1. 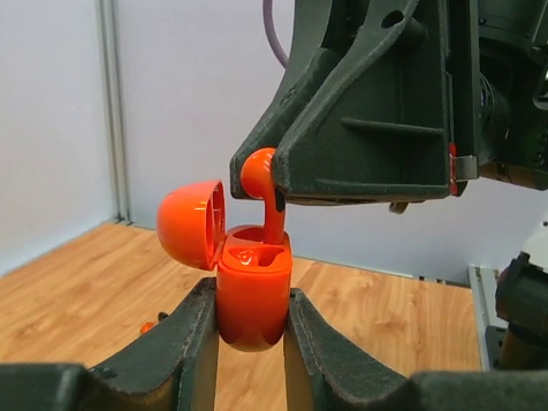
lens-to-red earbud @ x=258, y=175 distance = 5 inches
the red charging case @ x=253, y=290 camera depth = 4 inches
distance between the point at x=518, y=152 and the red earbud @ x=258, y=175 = 8 inches
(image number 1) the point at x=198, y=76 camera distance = 34 inches
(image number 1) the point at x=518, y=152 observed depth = 11 inches
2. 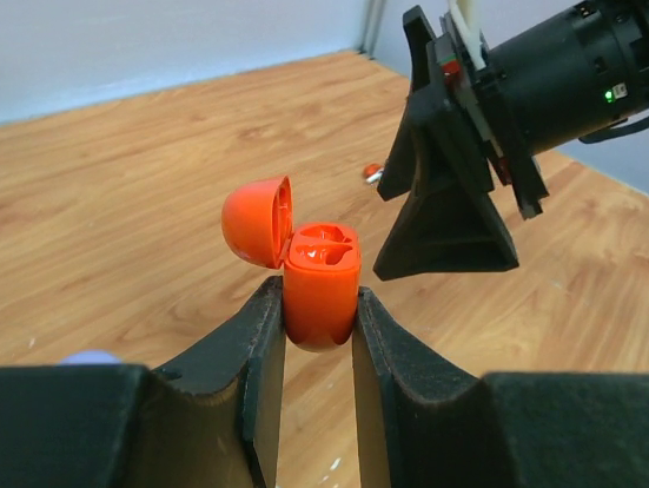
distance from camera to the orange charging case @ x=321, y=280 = 4 inches
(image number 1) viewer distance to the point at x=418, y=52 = 7 inches
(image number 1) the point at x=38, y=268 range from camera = 28 inches
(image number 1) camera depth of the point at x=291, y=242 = 36 inches
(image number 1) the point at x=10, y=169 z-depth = 28 inches
